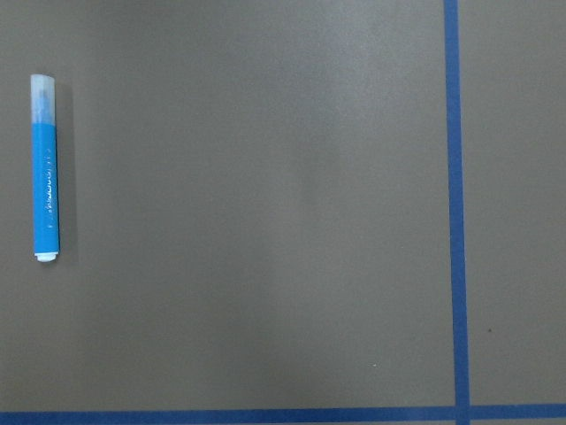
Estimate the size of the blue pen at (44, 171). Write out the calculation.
Real size ≈ 13.4 cm
Edge pixels: (41, 75), (47, 261)
Size in the image = √((47 − 41)² + (261 − 75)²) = 186 px
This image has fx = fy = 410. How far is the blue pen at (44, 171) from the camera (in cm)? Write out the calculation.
Depth = focal length × real size / size in the image = 410 × 13.4 / 186 = 29.5 cm
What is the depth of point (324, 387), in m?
0.291
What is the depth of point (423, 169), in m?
0.296
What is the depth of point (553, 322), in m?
0.289
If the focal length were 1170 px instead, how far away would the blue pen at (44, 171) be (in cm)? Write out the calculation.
Depth = focal length × real size / size in the image = 1170 × 13.4 / 186 = 84.3 cm
